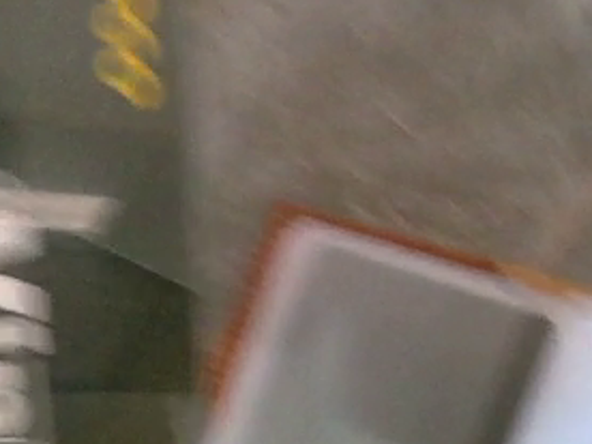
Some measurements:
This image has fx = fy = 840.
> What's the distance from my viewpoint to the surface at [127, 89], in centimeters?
Around 8.9 cm
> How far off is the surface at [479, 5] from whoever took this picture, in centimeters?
Around 18.1 cm
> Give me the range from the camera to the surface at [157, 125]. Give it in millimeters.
Around 89 mm
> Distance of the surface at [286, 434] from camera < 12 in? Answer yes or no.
Yes
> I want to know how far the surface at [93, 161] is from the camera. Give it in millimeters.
Around 90 mm
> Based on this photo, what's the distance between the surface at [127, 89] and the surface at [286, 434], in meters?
Around 0.106 m
